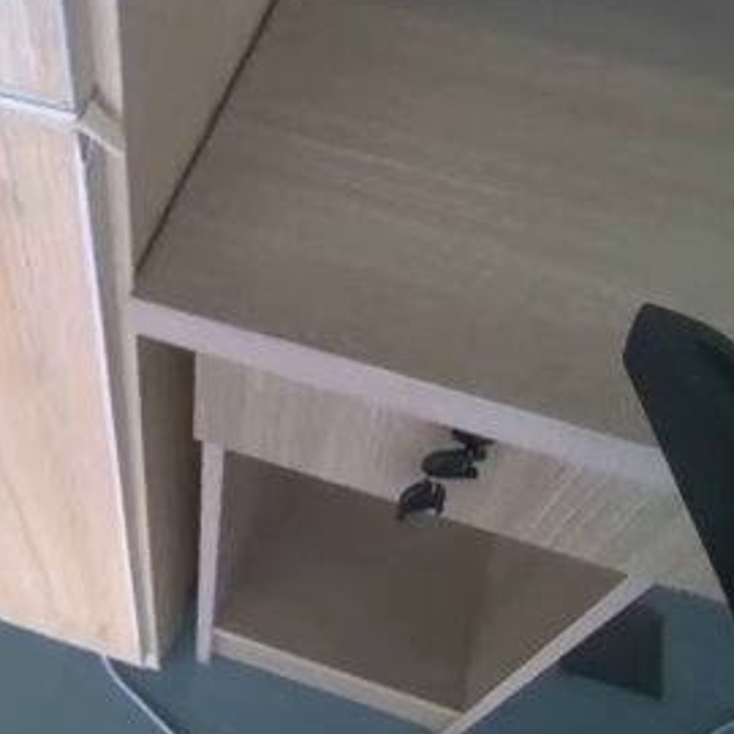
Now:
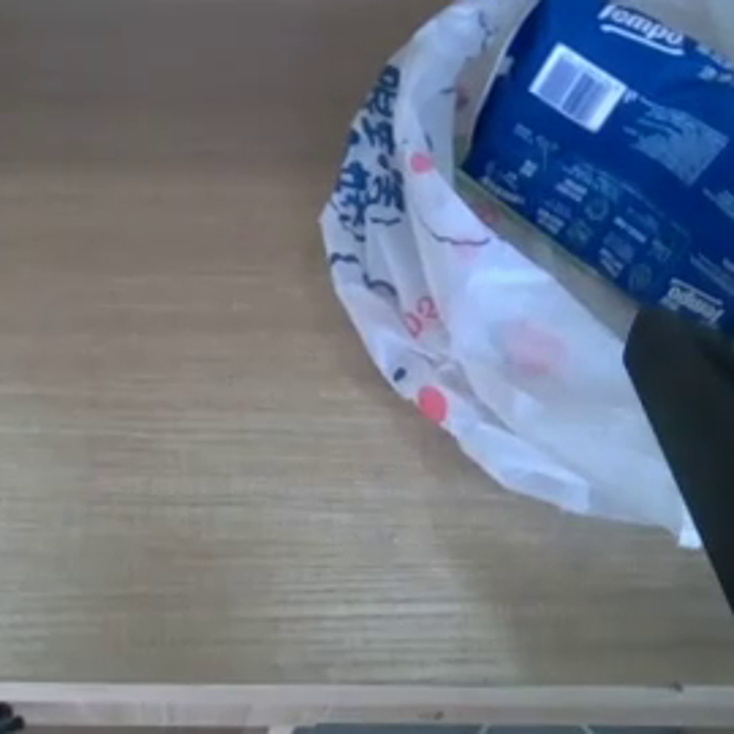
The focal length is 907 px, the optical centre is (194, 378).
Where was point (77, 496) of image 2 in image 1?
[587, 294]
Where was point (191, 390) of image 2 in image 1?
[693, 241]
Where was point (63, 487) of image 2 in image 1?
[576, 285]
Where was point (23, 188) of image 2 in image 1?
[545, 54]
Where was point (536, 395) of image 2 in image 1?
out of view
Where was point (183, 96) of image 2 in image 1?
[694, 13]
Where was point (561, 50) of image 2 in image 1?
out of view
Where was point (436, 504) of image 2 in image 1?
out of view
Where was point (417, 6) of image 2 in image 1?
out of view
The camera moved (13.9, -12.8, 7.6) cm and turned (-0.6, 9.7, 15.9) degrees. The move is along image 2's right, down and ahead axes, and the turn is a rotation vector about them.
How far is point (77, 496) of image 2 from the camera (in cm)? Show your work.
In image 1: (587, 294)
Lens distortion: small
With the camera's turn undone = (587, 294) rotated by (0.6, -9.7, -15.9) degrees = (381, 211)
Disparity in x = 381 - 77 = 304 px
Pixels from centre = 381 - 194 = 187 px
Depth = (focal length × move right - pixels from centre × move ahead) / disparity = (907 × 13.9 - 187 × 7.6) / 304 = (12607.3 - 1421.2) / 304 = 11186.1 / 304 = 36.8 cm
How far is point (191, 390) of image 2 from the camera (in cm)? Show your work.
In image 1: (693, 241)
Lens distortion: small
With the camera's turn undone = (693, 241) rotated by (0.6, -9.7, -15.9) degrees = (459, 139)
Disparity in x = 459 - 191 = 268 px
Pixels from centre = 459 - 194 = 265 px
Depth = (focal length × move right - pixels from centre × move ahead) / disparity = (907 × 13.9 - 265 × 7.6) / 268 = (12607.3 - 2014) / 268 = 10593.3 / 268 = 39.5 cm
